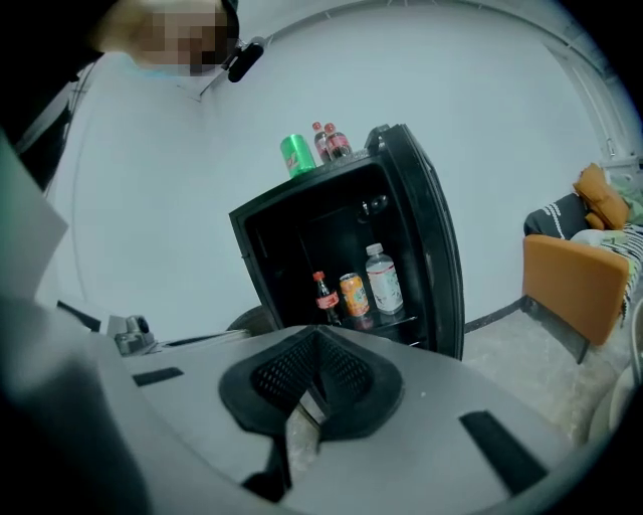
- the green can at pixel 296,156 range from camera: 29 centimeters
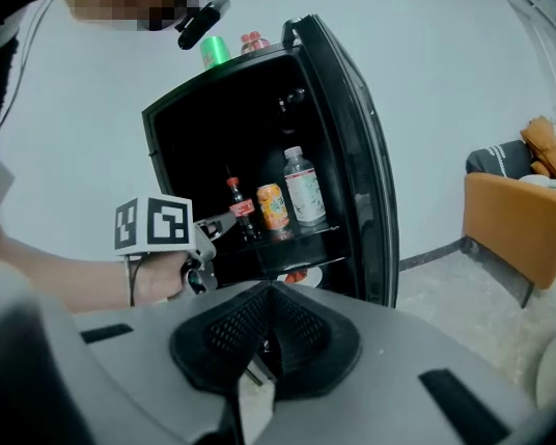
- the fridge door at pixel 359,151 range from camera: 19 centimeters
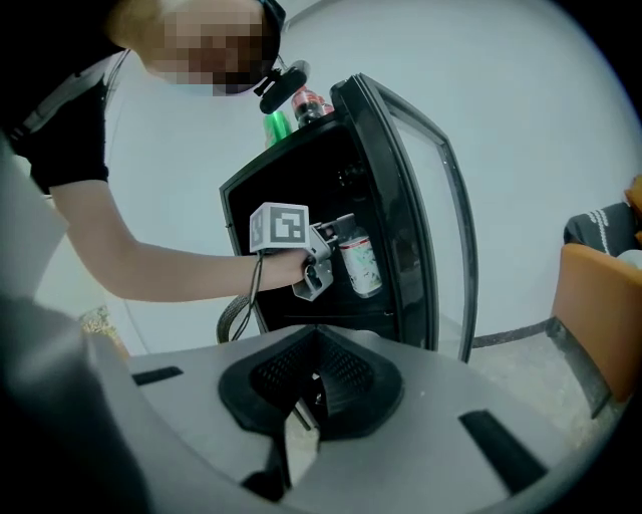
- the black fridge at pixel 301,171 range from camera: 32 centimeters
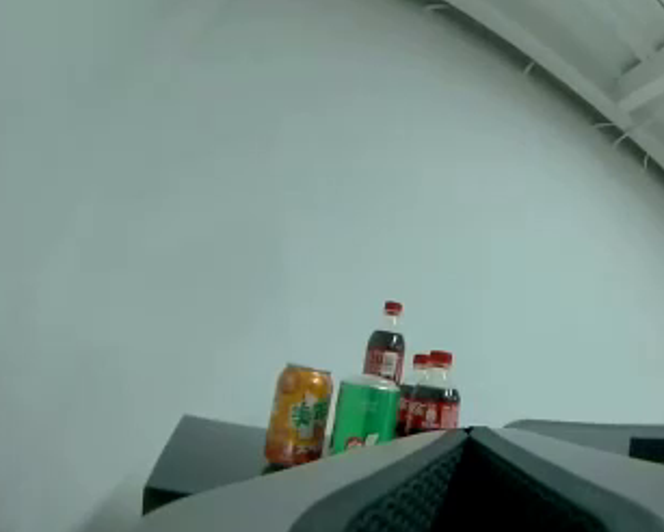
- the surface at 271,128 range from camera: 96 centimeters
